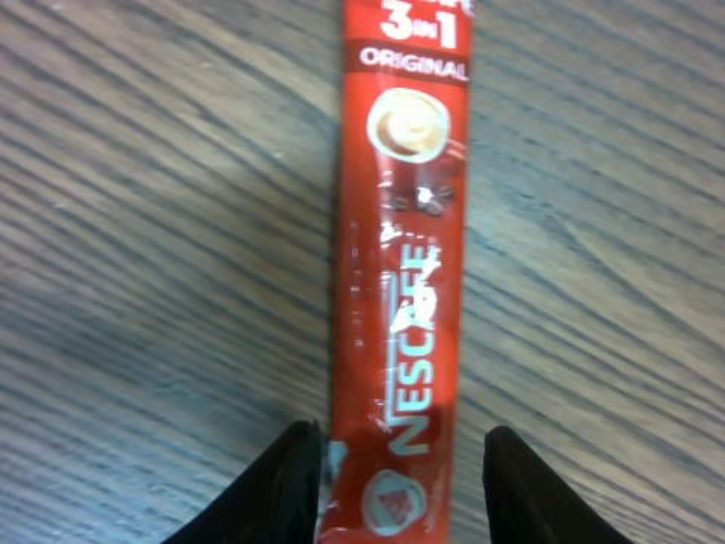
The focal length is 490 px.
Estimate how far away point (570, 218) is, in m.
0.125
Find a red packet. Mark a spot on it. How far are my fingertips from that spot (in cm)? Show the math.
Where the fingertips would meet: at (405, 449), depth ≈ 9.5 cm
Red packet: at (405, 37), depth ≈ 10.6 cm
Ahead = object depth - fingertip depth = 10.6 - 9.5 = 1.1 cm
Right of the fingertips ≈ 0.0 cm
Down from the fingertips ≈ -8.5 cm
Distance = √(ahead² + right² + down²) = √(1.1² + 0.0² + (-8.5)²) = 8.6 cm
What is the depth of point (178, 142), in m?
0.110
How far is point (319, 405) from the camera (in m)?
0.116
